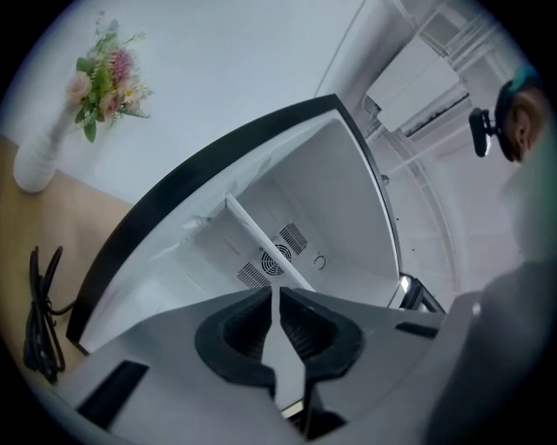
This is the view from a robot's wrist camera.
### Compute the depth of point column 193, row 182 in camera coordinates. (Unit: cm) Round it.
7 centimeters

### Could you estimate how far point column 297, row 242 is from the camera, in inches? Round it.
14 inches

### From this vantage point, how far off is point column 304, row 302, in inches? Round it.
3 inches

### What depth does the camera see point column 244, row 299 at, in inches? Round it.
3 inches

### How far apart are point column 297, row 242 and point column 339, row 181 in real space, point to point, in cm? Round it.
21 centimeters

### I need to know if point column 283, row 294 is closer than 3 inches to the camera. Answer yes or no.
no

